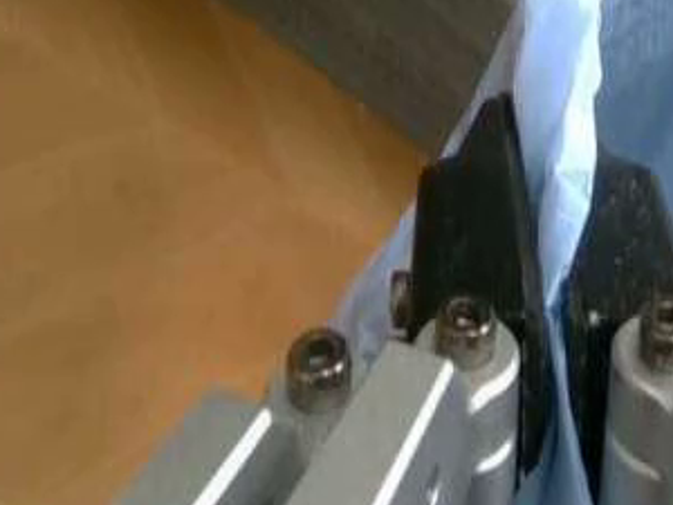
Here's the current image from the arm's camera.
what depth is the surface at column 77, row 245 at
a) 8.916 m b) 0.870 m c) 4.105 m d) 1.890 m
b
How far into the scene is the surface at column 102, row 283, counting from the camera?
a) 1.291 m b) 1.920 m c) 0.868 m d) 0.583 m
c
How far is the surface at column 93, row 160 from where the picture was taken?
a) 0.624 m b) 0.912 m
b
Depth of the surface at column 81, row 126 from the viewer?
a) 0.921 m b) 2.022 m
a
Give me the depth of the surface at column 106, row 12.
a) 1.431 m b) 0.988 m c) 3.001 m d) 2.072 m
b
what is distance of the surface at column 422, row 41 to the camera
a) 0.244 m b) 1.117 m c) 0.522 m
b
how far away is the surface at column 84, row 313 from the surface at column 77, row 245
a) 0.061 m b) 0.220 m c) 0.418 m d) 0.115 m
a
